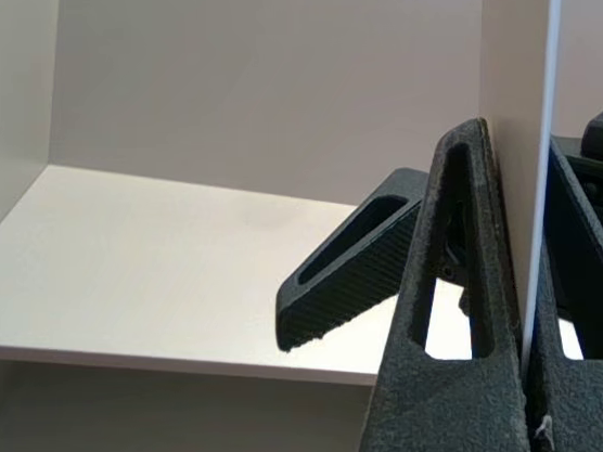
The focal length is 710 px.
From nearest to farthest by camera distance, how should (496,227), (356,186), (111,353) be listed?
(496,227) → (111,353) → (356,186)

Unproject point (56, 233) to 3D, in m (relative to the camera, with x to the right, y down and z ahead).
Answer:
(-0.329, 0.007, 1.056)

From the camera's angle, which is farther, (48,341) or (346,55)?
(346,55)

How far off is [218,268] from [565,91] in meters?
0.622

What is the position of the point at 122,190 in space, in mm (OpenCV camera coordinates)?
(-285, -62, 1227)

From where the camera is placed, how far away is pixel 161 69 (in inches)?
47.99

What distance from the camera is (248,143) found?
1.274 meters

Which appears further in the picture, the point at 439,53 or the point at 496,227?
the point at 439,53

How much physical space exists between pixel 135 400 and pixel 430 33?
2.557 feet

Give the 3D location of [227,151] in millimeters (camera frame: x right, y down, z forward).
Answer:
(-126, -133, 1281)

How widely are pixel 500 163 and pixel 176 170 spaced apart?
3.956 feet

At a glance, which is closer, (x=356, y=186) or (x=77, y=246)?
(x=77, y=246)

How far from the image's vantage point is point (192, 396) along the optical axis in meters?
1.274

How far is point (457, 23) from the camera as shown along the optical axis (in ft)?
3.860

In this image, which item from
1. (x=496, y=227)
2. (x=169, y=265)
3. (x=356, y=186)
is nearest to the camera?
(x=496, y=227)

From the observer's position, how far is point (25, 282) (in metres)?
0.941

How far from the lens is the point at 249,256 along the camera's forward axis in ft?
3.696

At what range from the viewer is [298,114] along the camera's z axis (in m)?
1.251

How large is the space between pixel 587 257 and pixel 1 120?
1.009 meters

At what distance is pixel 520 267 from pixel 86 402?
1.212m

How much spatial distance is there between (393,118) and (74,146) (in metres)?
0.538

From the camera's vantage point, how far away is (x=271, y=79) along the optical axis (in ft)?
4.018

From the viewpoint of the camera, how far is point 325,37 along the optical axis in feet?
3.916
